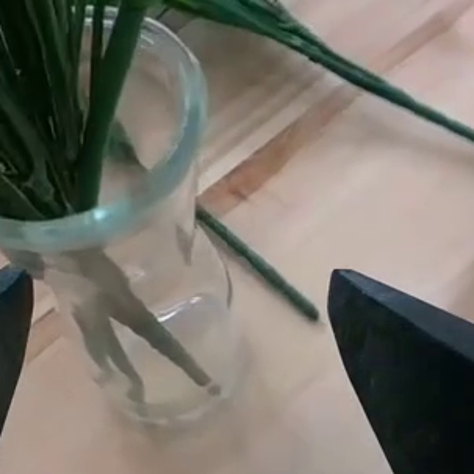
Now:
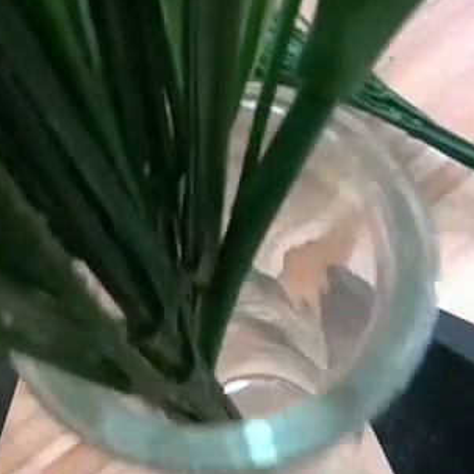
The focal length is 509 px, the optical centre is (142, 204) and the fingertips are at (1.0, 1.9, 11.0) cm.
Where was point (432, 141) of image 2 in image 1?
[328, 65]
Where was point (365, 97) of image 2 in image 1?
[275, 28]
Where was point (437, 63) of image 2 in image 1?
[340, 0]
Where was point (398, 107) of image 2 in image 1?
[300, 35]
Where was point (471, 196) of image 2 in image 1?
[360, 113]
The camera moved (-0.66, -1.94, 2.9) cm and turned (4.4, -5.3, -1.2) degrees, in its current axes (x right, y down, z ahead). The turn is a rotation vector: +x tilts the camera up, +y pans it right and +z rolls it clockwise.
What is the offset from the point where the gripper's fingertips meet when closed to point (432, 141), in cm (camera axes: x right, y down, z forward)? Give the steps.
Match in image 1: (328, 65)
Lens distortion: small
Without the rotation = (328, 65) rotated by (-4.4, 5.3, 1.2) degrees = (382, 106)
Parallax in x = 382 − 432 = -50 px
Pixels from centre = 382 − 142 = 240 px
Depth = (focal length × move right − pixels from centre × move ahead) / parallax = (509 × (-0.66) − 240 × 2.9) / (-50) = (-335.94 − 696) / (-50) = -1031.94 / (-50) = 20.6 cm
Right of the camera ≈ 11.9 cm
Down from the camera ≈ -2.6 cm
Offset = (right, down, depth) − fingertips = (11.9, -2.6, 20.6) − (1.0, 1.9, 11.0) = (10.9, -4.5, 9.6) cm
Is that point where the fingertips would close? no
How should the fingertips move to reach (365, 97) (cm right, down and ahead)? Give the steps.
Match in image 1: (275, 28)
Lens distortion: small
Without the rotation = (275, 28) rotated by (-4.4, 5.3, 1.2) degrees = (326, 70)
Parallax in x = 326 − 365 = -39 px
Pixels from centre = 326 − 142 = 184 px
Depth = (focal length × move right − pixels from centre × move ahead) / parallax = (509 × (-0.66) − 184 × 2.9) / (-39) = (-335.94 − 533.6) / (-39) = -869.54 / (-39) = 22.3 cm
Right of the camera = (x − centre x) × depth / focal length = (365 − 142) × 22.3 / 509 = 9.8 cm
Down from the camera = (y − centre y) × depth / focal length = (97 − 204) × 22.3 / 509 = -4.7 cm
Offset = (right, down, depth) − fingertips = (9.8, -4.7, 22.3) − (1.0, 1.9, 11.0) = (8.8, -6.6, 11.3) cm
Is that point where the fingertips would close? no
